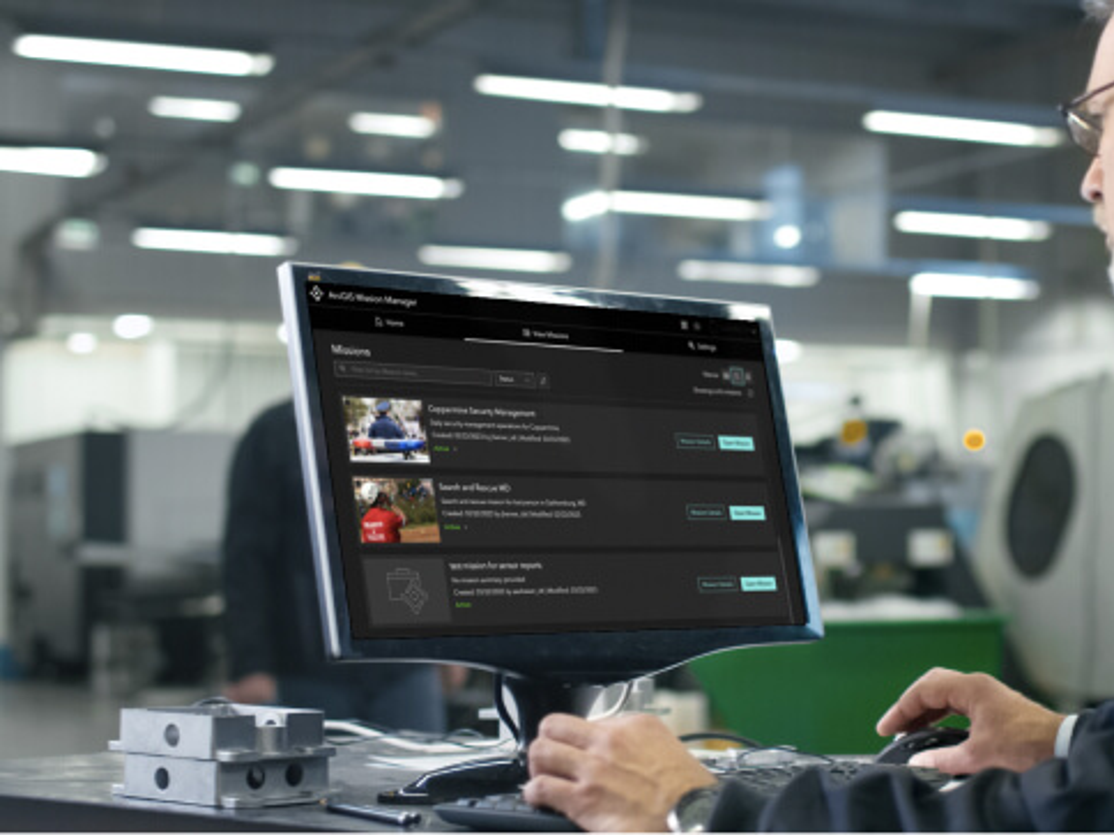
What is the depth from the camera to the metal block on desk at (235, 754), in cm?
124.1
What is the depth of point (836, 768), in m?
1.370
